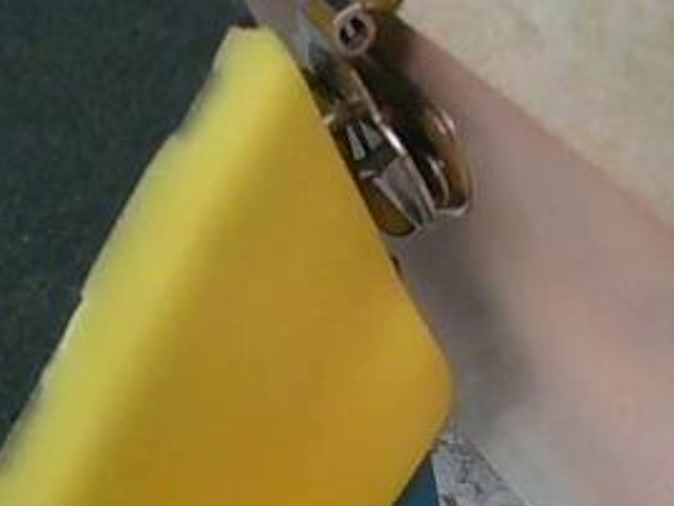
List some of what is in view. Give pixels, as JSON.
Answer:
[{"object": "padlock", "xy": [412, 502]}]

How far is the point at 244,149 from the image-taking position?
5.4 centimetres

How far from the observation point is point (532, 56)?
0.204 feet

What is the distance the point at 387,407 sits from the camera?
7.4 cm

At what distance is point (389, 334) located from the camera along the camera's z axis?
7.1 centimetres

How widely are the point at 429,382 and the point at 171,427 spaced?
27mm

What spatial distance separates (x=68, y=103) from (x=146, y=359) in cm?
1.4

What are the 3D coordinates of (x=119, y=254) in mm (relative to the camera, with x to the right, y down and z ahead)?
(-11, 0, 53)

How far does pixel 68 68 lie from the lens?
4.9 cm

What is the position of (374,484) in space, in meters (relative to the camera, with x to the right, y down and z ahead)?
(0.003, 0.018, 0.076)

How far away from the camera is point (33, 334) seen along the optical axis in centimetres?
5.1

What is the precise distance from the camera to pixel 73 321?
52mm

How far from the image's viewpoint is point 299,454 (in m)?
0.067
